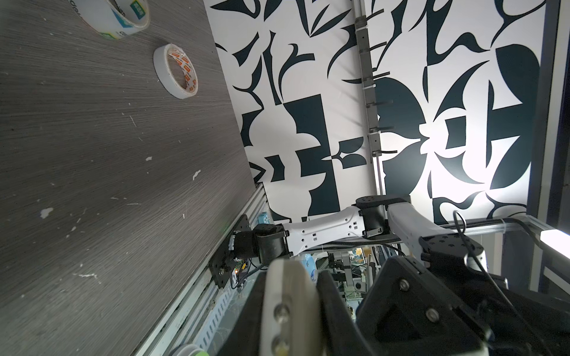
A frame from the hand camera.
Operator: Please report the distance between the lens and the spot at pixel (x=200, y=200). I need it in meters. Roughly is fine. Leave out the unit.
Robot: 0.43
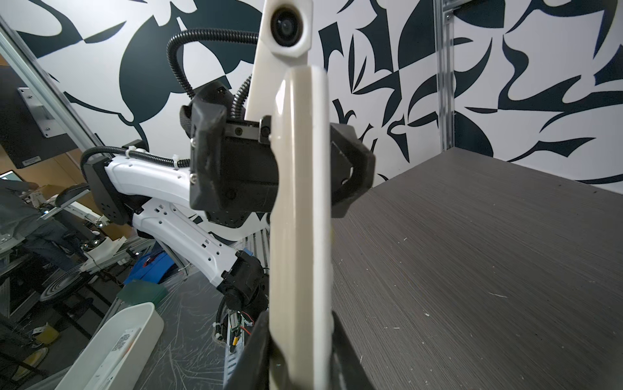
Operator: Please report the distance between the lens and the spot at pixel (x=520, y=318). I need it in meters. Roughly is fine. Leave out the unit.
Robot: 0.33
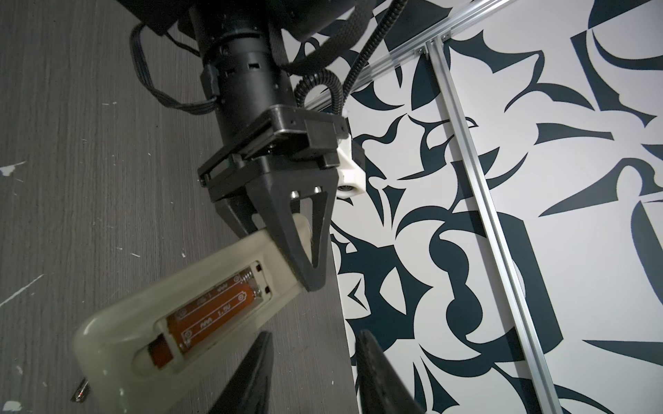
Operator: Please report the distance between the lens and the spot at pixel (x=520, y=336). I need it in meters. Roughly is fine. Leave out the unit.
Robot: 0.47
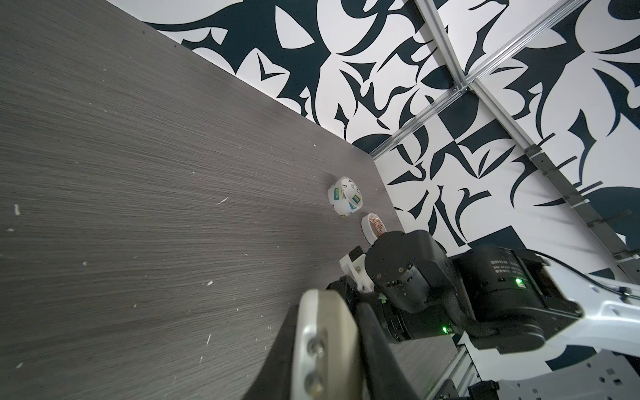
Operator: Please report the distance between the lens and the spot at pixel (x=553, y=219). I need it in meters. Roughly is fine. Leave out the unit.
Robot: 0.62
